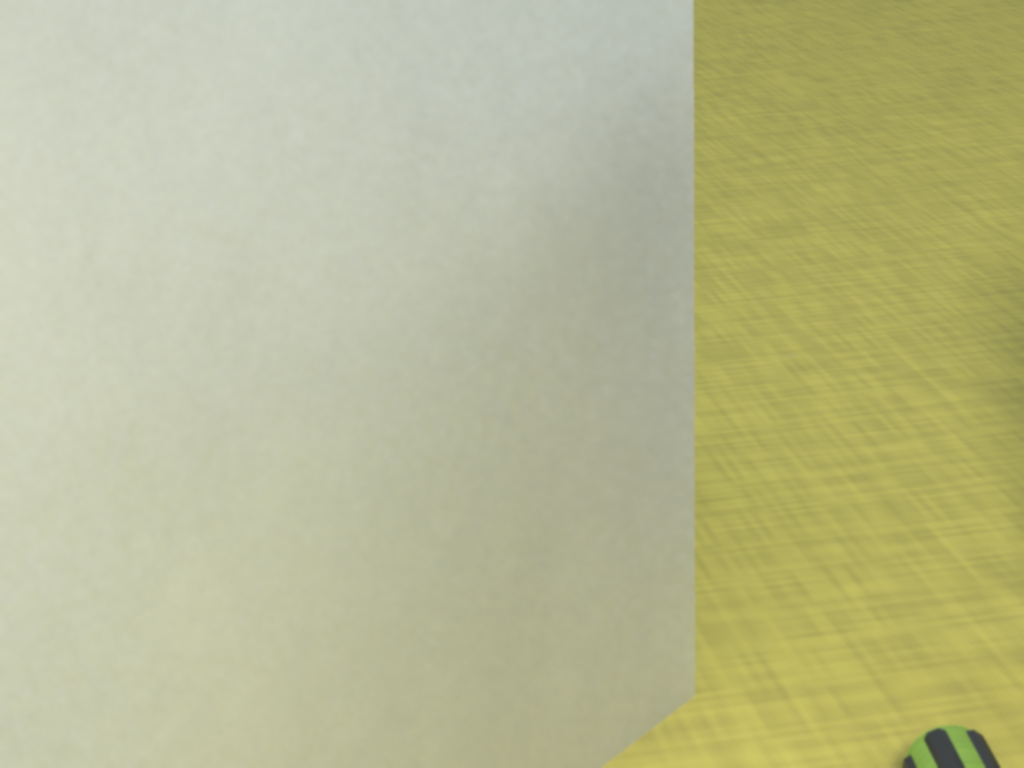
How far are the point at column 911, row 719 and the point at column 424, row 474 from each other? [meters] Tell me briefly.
About 0.164 meters, straight-line.
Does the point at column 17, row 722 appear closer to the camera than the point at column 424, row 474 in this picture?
Yes
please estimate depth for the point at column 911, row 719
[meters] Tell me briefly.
The camera is 0.478 meters from the point at column 911, row 719.
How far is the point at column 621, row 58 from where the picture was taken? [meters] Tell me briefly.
Depth: 0.411 meters.
